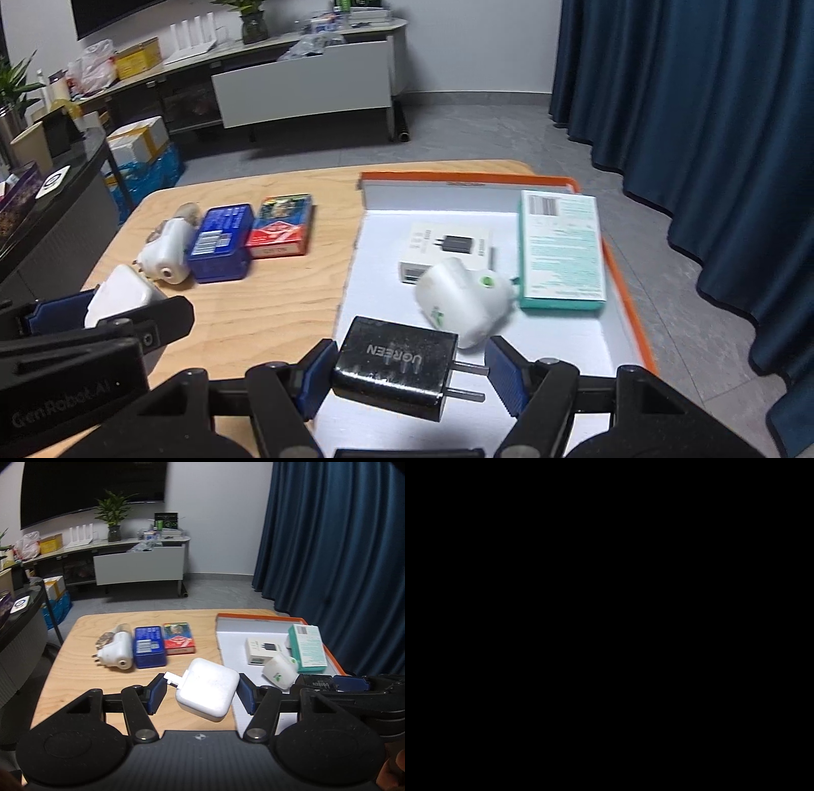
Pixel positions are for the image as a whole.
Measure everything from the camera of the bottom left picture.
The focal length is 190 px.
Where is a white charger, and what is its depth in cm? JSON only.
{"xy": [207, 692], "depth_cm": 12.5}
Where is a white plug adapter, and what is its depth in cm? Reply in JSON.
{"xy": [115, 652], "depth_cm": 28.7}
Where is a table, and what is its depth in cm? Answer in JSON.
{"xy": [75, 661], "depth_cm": 31.1}
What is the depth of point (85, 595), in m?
1.302
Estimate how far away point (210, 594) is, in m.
1.481
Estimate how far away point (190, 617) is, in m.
0.475
